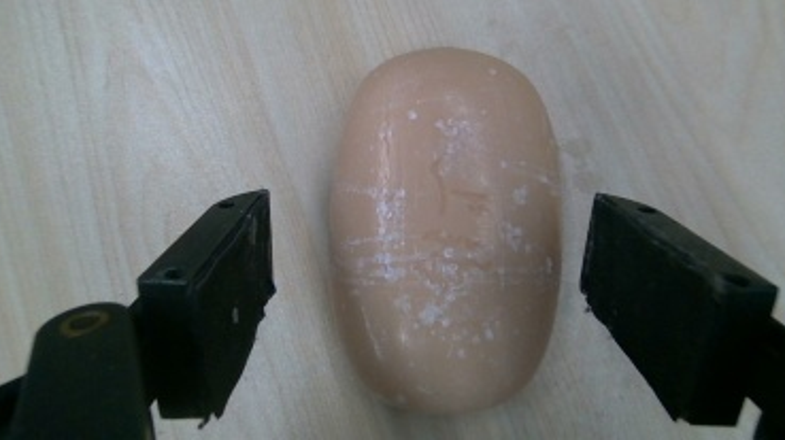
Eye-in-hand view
[request] is the peach oval soap bar thinner than 80 millimetres across
Yes or no?
[reply] Yes
[request] Report the longest visible dimension of the peach oval soap bar. Answer in millimeters.
[reply] Roughly 90 millimetres
